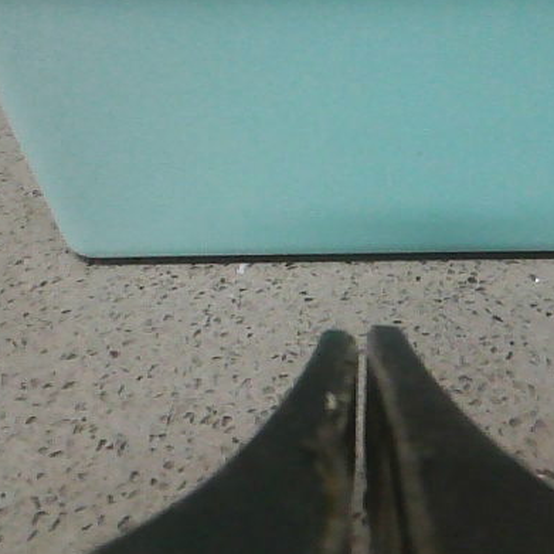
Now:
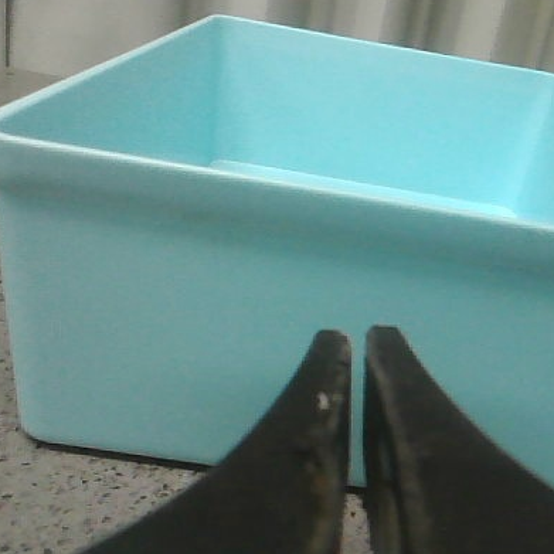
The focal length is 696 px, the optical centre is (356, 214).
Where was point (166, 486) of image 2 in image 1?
[224, 281]
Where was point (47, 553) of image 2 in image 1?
[116, 354]
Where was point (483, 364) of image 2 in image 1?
[537, 92]
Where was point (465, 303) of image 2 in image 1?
[505, 21]
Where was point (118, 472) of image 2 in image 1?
[174, 275]
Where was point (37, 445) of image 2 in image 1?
[89, 262]
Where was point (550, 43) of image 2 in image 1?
out of view
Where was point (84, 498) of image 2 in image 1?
[144, 302]
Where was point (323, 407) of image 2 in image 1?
on the gripper
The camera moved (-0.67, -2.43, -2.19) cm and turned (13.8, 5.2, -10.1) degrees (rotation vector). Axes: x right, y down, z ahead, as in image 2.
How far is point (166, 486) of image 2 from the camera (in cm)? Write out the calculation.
Same point in image 1: (224, 281)
Lens distortion: small
With the camera's turn undone = (224, 281) rotated by (-13.8, -5.2, 10.1) degrees = (123, 428)
Disparity in y = 428 - 486 = -58 px
Pixels from centre = 428 - 214 = 214 px
Depth = (focal length * move down - pixels from centre * move ahead) / disparity = (696 * (-2.43) - 214 * (-2.19)) / (-58) = (-1691.28 - (-468.66)) / (-58) = -1222.62 / (-58) = 21.1 cm
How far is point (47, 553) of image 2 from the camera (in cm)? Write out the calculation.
Same point in image 1: (116, 354)
Lens distortion: small
With the camera's turn undone = (116, 354) rotated by (-13.8, -5.2, 10.1) degrees = (-18, 492)
Disparity in x = -18 - 47 = -65 px
Pixels from centre = -18 - 356 = -374 px
Depth = (focal length * move right - pixels from centre * move ahead) / disparity = (696 * (-0.67) - (-374) * (-2.19)) / (-65) = (-466.32 - 819.06) / (-65) = -1285.38 / (-65) = 19.8 cm
